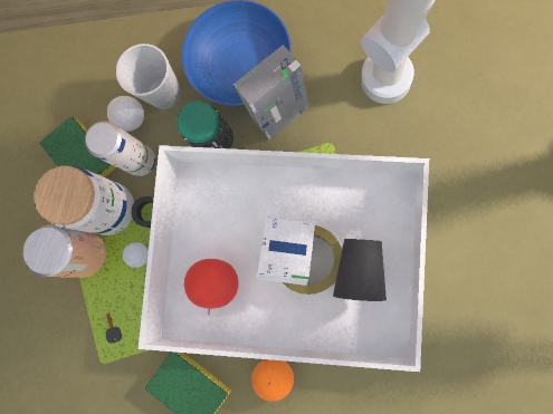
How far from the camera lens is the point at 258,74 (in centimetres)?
66.3

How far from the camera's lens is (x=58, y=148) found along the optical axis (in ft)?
2.747

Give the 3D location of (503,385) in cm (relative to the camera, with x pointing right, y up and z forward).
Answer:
(34.0, -26.8, 71.2)

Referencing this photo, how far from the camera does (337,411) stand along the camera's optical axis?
74.1cm

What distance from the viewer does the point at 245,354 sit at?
2.292 feet

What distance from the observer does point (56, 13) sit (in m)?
1.099

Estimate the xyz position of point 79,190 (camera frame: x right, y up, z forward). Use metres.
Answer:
(-0.266, 0.022, 0.697)

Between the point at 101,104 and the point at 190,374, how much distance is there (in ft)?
1.549

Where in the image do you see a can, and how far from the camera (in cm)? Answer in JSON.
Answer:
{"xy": [120, 148], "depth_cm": 71.5}

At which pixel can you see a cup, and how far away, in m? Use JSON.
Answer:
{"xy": [148, 75], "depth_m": 0.834}

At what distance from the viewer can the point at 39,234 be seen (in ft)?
2.393

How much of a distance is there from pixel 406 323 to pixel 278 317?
197 millimetres

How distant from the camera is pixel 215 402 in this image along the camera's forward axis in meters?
0.740

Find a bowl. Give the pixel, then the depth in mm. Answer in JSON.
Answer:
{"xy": [230, 47], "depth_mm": 846}

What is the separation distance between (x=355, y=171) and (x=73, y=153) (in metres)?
0.459

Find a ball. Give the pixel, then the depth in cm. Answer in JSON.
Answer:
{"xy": [135, 254], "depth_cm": 78.0}

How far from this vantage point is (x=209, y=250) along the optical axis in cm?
80.2
